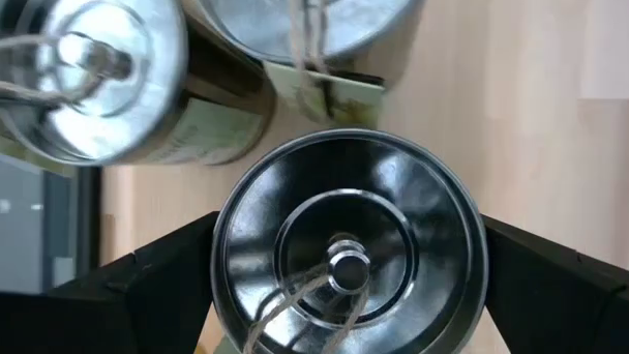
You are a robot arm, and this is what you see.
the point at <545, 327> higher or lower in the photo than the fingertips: lower
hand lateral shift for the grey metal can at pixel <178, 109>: left: 5.9 cm
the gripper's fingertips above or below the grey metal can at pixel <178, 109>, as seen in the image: below
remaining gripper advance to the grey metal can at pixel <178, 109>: 2.3 cm
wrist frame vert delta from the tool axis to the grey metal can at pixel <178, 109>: up: 3.5 cm
